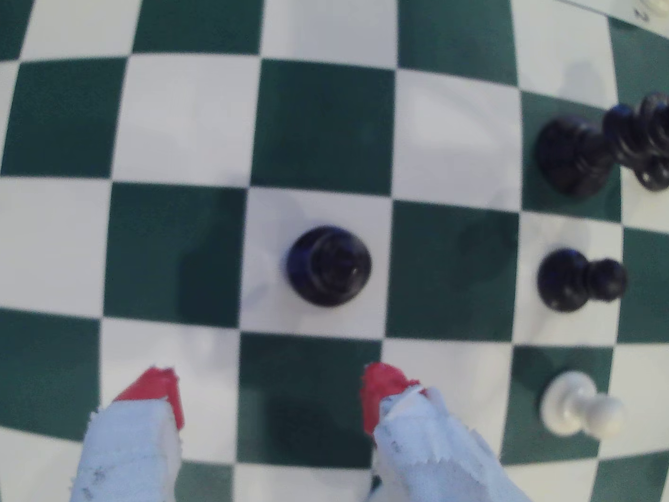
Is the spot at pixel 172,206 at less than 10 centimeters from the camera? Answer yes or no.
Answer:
No
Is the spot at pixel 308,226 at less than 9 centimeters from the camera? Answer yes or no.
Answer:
No
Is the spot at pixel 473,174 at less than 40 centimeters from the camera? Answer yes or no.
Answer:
Yes
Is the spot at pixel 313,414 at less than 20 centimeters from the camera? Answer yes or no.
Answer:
Yes
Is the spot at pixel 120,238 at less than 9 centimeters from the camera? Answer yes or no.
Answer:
No
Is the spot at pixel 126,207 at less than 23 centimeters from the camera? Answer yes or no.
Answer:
Yes
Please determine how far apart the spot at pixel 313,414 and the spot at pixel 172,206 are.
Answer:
6.5 centimeters
